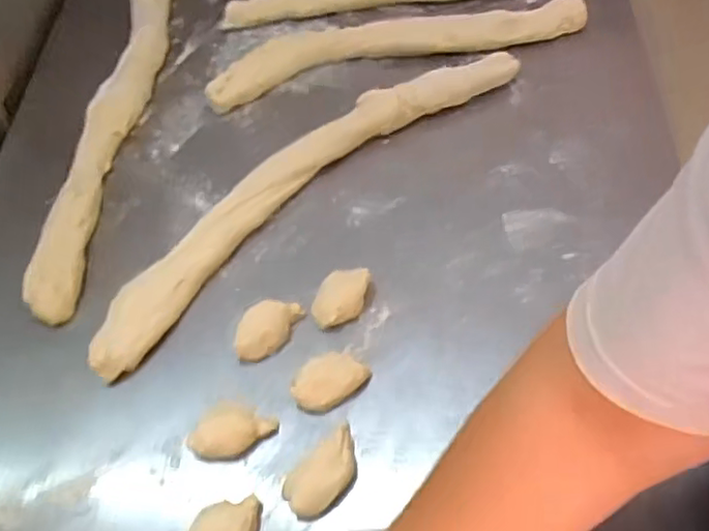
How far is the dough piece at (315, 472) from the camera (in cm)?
54.6
